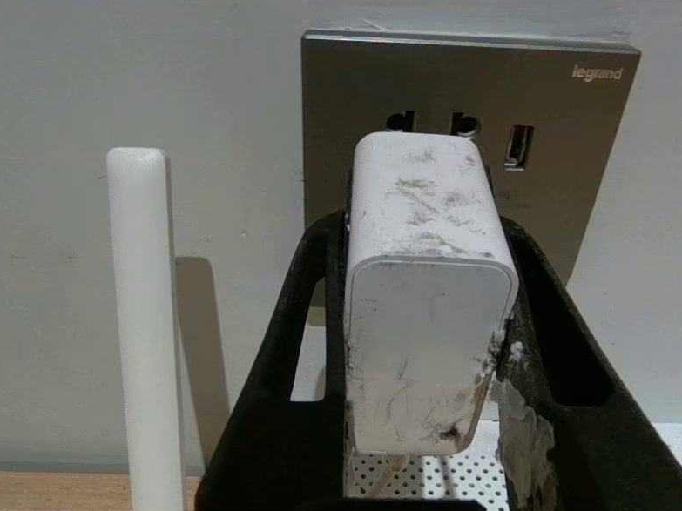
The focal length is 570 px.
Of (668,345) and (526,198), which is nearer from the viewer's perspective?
(526,198)

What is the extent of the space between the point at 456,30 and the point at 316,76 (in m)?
0.04

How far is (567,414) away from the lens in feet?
0.26

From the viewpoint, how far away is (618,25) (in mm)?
148

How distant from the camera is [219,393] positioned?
0.22 metres

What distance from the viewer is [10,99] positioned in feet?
0.54

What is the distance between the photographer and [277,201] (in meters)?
0.18

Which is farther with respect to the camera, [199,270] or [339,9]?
[199,270]

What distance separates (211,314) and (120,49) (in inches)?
3.59

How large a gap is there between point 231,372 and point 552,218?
12.8 cm

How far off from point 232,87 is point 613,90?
104 millimetres

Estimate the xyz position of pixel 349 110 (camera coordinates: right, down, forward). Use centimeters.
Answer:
(0.3, -3.9, 15.4)

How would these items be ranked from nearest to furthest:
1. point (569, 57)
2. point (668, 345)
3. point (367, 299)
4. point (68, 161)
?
point (367, 299) → point (569, 57) → point (68, 161) → point (668, 345)

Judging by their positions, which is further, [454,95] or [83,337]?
[83,337]

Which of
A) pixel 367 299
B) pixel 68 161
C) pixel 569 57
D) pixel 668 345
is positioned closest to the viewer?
pixel 367 299

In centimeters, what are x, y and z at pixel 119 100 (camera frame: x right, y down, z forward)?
(-6.2, -4.4, 16.3)

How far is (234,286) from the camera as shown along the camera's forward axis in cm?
19.6

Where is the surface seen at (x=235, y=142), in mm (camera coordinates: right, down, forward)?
(-31, -33, 168)

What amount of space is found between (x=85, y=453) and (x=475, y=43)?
22.1cm

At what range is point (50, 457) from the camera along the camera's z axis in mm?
244

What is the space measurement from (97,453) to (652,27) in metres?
0.25

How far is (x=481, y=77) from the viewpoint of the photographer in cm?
14.8

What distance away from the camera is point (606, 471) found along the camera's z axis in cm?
7.0
